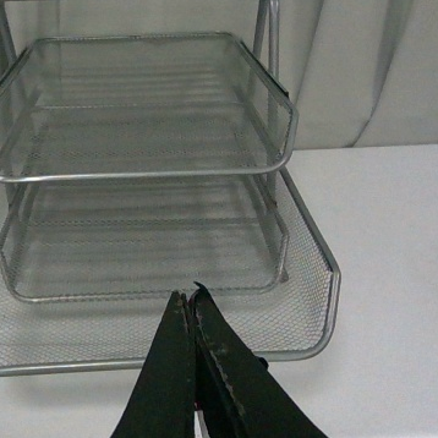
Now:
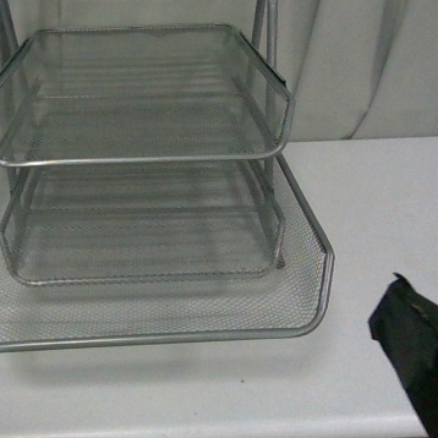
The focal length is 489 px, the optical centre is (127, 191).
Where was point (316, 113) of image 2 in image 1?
[318, 121]
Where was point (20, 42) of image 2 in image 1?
[18, 52]
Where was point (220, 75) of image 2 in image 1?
[221, 83]
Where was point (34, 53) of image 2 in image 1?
[33, 62]
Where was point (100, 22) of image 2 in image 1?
[100, 31]
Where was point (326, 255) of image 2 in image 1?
[332, 273]
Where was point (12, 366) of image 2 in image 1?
[11, 386]
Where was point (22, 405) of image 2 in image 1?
[20, 427]
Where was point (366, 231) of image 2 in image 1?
[370, 243]
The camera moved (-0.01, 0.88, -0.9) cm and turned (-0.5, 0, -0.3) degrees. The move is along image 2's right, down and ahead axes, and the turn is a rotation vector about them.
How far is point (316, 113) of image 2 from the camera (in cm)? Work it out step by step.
Match in image 1: (318, 121)
Lens distortion: small
With the camera's turn undone = (318, 121) rotated by (0.5, 0, 0.3) degrees = (319, 118)
Parallax in y = 118 - 113 = 5 px, too small to triangulate
Depth by eye ≈ 71.9 cm
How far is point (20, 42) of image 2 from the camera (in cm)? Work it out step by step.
Match in image 1: (18, 52)
Lens distortion: small
With the camera's turn undone = (18, 52) rotated by (0.5, 0, 0.3) degrees = (18, 47)
Parallax in y = 47 - 42 = 5 px, too small to triangulate
Depth by eye ≈ 64.9 cm
